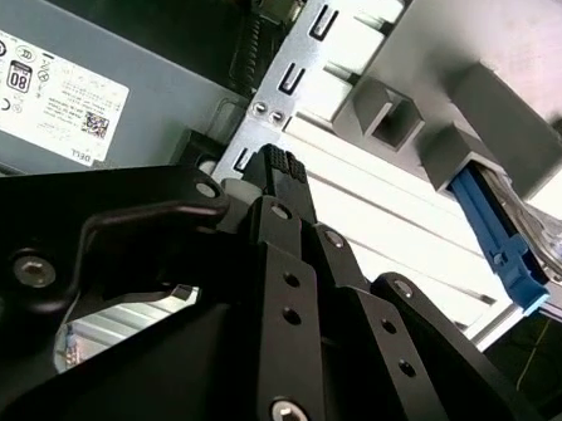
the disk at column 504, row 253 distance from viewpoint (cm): 28.2
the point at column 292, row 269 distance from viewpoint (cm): 9.9
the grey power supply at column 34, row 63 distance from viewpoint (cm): 18.9
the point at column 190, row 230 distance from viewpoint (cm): 10.8
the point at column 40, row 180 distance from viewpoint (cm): 8.8
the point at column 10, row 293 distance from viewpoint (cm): 6.5
